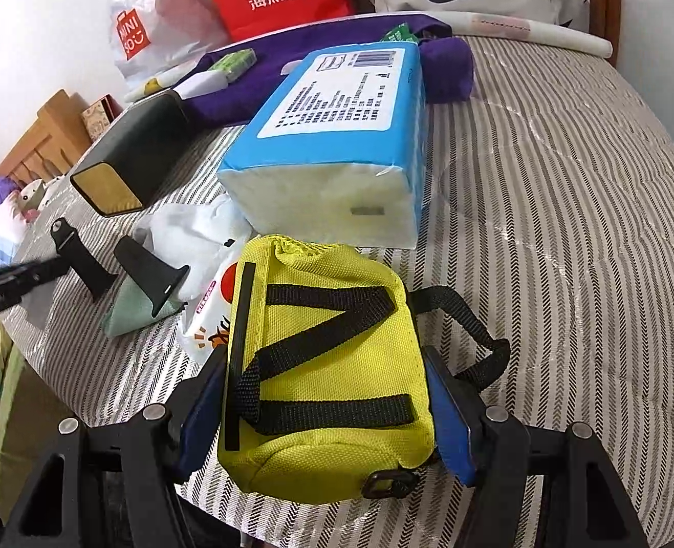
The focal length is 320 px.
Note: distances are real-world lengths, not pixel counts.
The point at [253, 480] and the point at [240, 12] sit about 24.9 in from each other.
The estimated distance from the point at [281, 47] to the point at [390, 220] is 15.4 in.
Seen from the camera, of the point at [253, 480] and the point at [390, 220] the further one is the point at [390, 220].
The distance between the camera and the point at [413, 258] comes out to 6.1 in.
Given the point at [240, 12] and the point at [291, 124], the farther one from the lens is the point at [240, 12].
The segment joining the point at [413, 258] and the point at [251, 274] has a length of 3.1 in.
